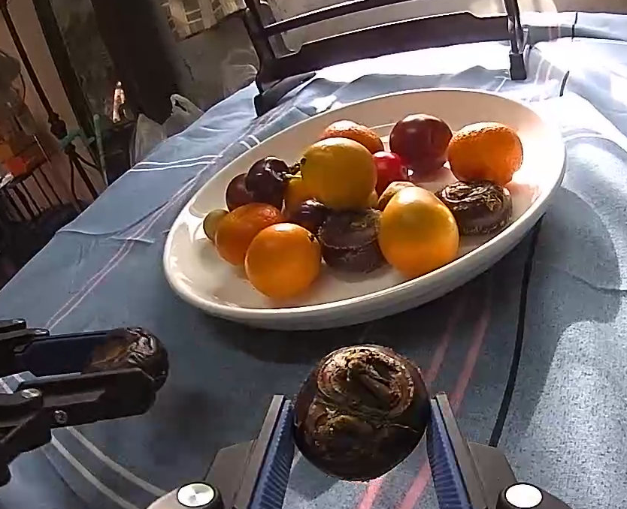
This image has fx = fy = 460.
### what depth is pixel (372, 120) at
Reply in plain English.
The camera sees pixel (372, 120) at a depth of 37.6 cm.

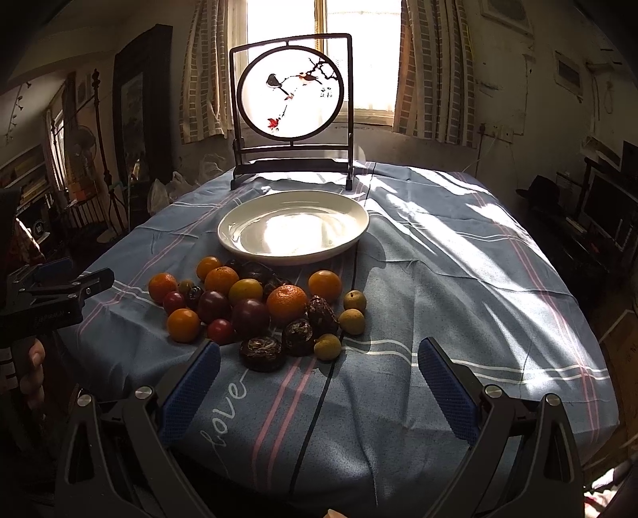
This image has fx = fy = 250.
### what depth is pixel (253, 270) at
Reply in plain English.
The camera sees pixel (253, 270) at a depth of 31.2 cm.

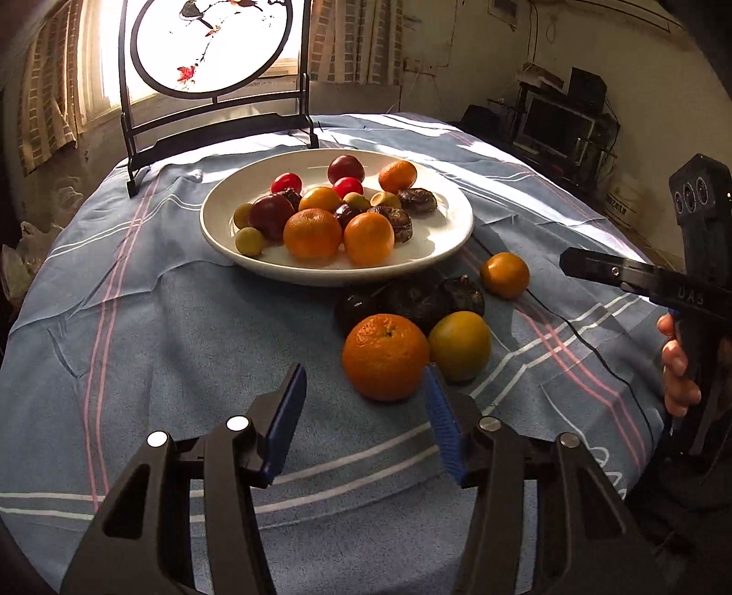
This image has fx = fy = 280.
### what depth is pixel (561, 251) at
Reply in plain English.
The camera sees pixel (561, 251) at a depth of 27.1 cm.

